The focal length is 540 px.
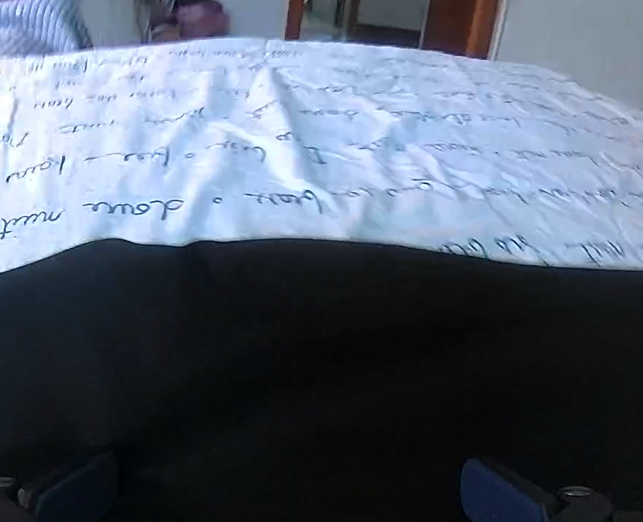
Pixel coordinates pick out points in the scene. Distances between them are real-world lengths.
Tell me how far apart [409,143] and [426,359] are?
0.734 feet

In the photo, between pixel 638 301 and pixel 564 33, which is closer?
pixel 638 301

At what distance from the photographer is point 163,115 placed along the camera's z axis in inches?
14.01

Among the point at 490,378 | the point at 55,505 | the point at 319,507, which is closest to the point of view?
the point at 55,505

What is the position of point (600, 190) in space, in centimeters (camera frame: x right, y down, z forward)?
(20.2, -5.6, 35.7)

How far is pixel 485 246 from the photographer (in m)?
0.256

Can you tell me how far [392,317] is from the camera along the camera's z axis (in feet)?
0.615

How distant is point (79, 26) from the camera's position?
90.6 cm

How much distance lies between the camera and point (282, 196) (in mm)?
269

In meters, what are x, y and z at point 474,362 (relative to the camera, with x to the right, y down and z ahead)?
(0.052, 0.033, 0.176)

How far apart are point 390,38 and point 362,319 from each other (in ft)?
13.448

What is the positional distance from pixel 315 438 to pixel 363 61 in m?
0.497

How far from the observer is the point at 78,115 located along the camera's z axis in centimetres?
35.4

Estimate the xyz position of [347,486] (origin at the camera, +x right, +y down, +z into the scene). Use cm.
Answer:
(0.7, 5.9, 13.3)

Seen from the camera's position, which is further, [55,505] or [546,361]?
[546,361]

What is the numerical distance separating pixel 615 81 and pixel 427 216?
108.0 centimetres

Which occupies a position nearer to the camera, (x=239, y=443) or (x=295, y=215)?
(x=239, y=443)

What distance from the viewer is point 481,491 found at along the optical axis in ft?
0.382

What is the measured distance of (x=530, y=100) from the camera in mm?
538

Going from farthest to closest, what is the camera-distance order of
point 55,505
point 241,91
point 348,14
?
1. point 348,14
2. point 241,91
3. point 55,505

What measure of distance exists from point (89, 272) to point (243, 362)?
67 millimetres

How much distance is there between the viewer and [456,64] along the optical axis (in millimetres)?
630

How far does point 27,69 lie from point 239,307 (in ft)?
1.452
